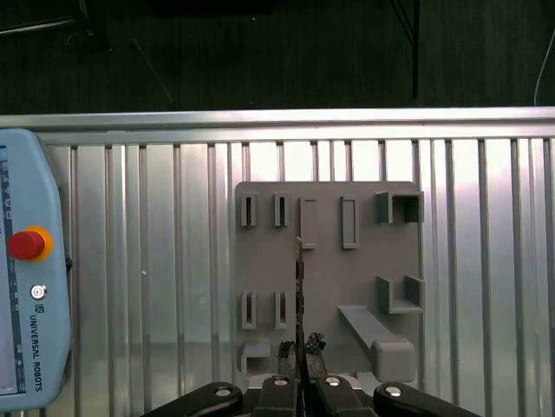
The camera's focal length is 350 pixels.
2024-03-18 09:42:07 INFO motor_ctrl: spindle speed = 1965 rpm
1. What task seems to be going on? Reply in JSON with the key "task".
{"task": "robot gripper working over a grey board with raised holders"}
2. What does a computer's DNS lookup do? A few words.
Turns domain names into IP addresses
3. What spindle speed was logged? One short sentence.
The logged spindle speed was 1965 rpm.
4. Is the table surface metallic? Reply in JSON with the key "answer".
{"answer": "yes"}
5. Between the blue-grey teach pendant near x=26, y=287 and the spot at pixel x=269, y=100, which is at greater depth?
spot at pixel x=269, y=100
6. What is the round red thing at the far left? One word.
Button
